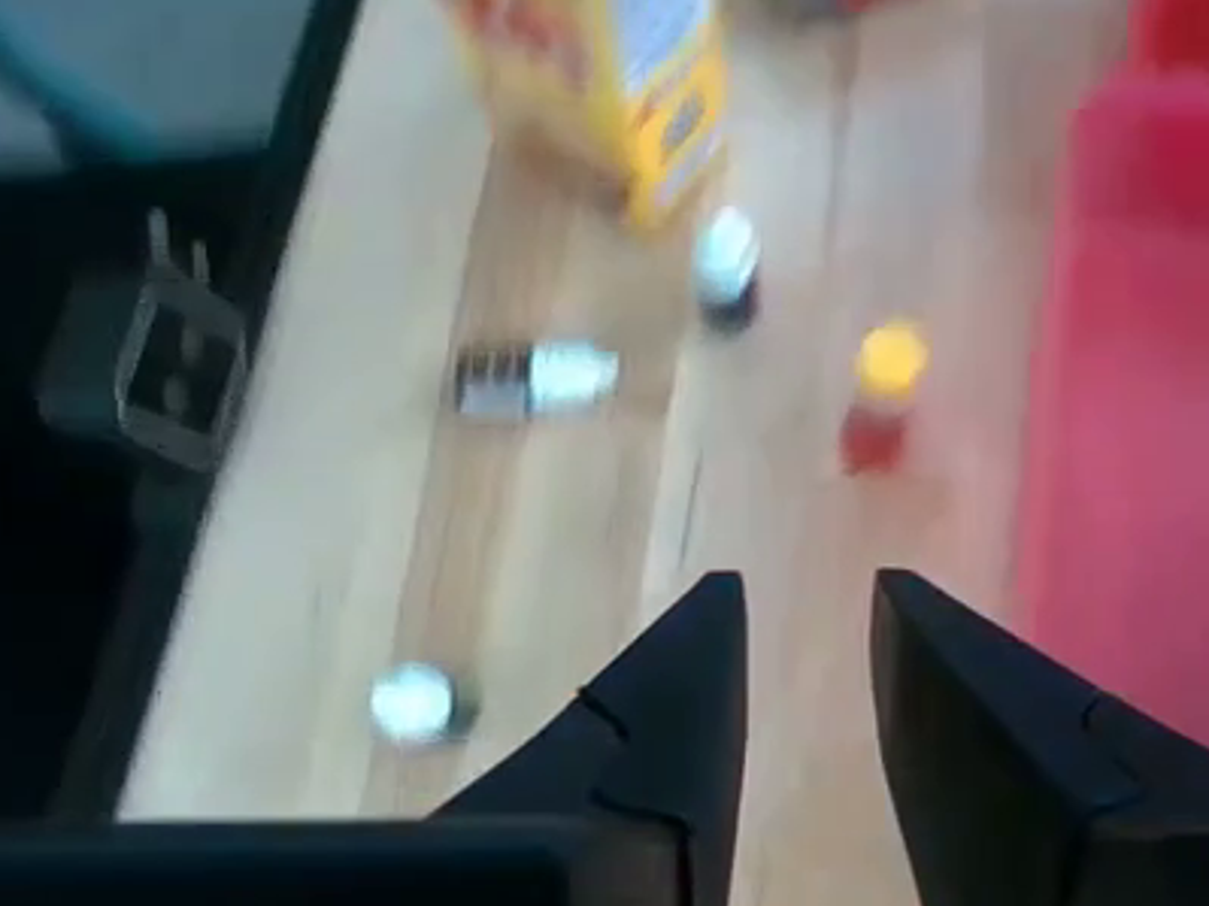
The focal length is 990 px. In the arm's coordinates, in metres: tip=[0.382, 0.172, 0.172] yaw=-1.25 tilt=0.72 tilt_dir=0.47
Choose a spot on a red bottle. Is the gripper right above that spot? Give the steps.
Red bottle: pixel (883, 398)
Spot straight below the gripper: (856, 740)
Error right in the picture ≈ 0.011 m
Error up in the picture ≈ 0.080 m
Picture right, in the arm's axes = (cos(yaw), sin(yaw)) = (cos(-1.25), sin(-1.25)) = (0.315, -0.949)
Picture up, in the arm's axes = (-sin(yaw), cos(yaw)) = (0.949, 0.315)
Move = error right × picture right + error up × picture up = 0.011 × (0.315, -0.949) + 0.080 × (0.949, 0.315) = (0.079, 0.015) m
Goal = tip + move = (0.382, 0.172) + (0.079, 0.015) = (0.461, 0.187) m
Length of the move = √(0.079² + 0.015²) = 0.080 m
Lined up (within 0.02 m)? 0.080 ≥ 0.02, so no
